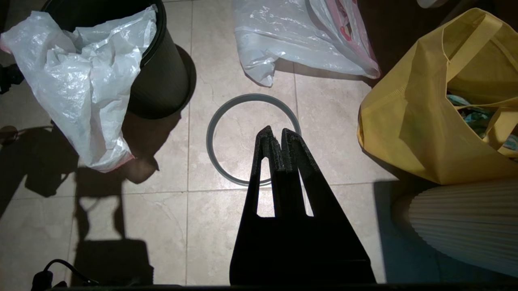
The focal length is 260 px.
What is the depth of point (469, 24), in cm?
37.9
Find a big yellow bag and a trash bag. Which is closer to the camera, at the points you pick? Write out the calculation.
Big yellow bag: at (416, 133), depth ≈ 52.7 cm
Trash bag: at (310, 32), depth ≈ 69.2 cm
Compare the depths: 52.7 < 69.2
Answer: big yellow bag
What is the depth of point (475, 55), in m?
0.414
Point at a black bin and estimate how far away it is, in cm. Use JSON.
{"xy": [160, 84], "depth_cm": 57.1}
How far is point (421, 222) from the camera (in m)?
0.510
